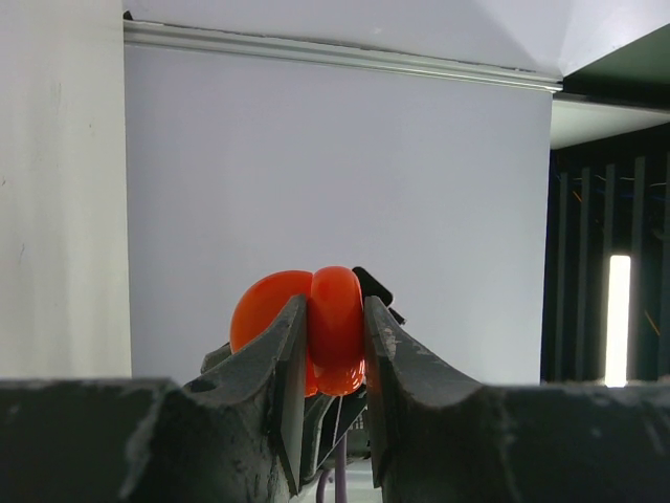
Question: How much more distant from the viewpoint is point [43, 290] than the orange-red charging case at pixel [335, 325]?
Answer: It's 9.0 inches farther away.

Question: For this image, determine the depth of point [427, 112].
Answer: It's roughly 34.8 inches from the lens.

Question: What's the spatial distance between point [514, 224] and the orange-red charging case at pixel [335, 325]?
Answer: That's roughly 36.4 inches.

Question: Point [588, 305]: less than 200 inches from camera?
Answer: Yes

